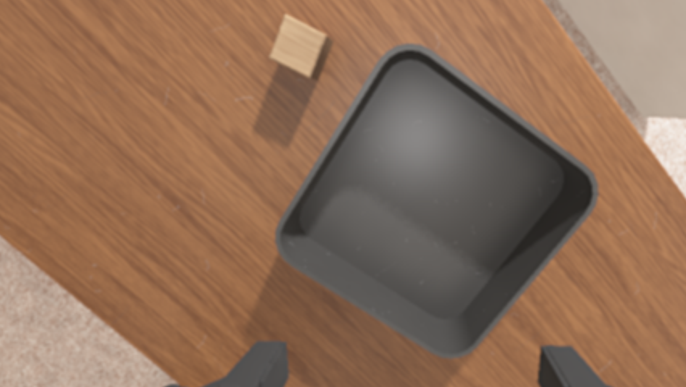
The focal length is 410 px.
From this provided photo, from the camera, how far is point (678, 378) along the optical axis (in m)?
0.36

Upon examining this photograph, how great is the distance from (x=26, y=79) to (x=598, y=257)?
529 mm

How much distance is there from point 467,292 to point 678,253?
197 millimetres

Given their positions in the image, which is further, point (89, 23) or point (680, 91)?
point (680, 91)

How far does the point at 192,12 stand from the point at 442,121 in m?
0.22

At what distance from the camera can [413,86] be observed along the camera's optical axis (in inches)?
13.62

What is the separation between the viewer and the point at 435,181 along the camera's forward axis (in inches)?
14.09

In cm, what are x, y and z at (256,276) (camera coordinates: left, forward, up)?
(7.9, 40.8, -8.2)

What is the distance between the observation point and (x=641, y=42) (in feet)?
2.79

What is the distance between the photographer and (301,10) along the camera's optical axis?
35.3 centimetres

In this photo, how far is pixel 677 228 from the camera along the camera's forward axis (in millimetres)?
332

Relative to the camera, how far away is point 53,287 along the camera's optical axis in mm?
1480

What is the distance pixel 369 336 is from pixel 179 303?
7.56 inches

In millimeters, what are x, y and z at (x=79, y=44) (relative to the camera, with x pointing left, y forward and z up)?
(213, 389, 121)

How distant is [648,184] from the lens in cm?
33.0
